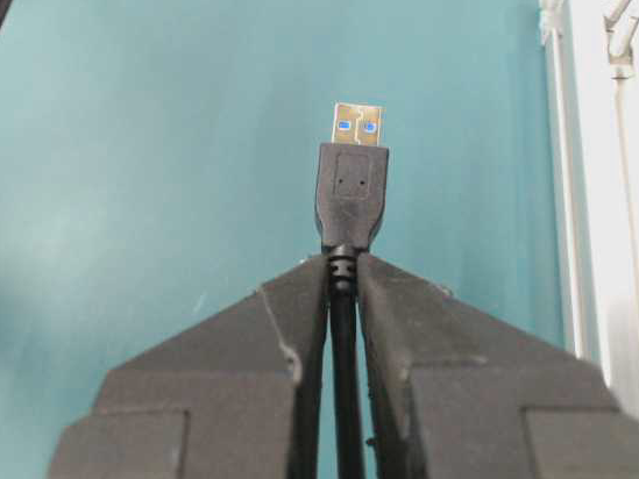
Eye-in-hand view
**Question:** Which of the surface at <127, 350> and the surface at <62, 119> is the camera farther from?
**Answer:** the surface at <62, 119>

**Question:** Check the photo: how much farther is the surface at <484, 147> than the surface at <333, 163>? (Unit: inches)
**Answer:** approximately 3.3in

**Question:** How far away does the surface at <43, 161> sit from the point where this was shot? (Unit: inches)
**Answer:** approximately 9.7in

